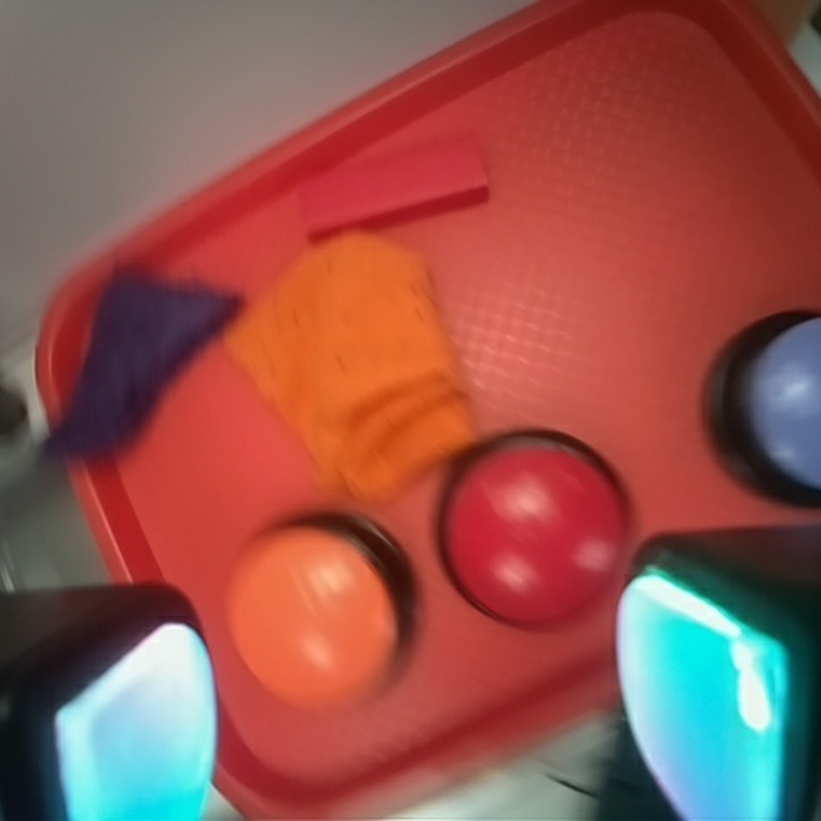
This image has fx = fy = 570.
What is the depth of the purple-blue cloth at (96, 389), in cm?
32.1
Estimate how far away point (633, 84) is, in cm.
27.9
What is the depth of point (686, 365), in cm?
26.4
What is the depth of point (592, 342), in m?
0.271
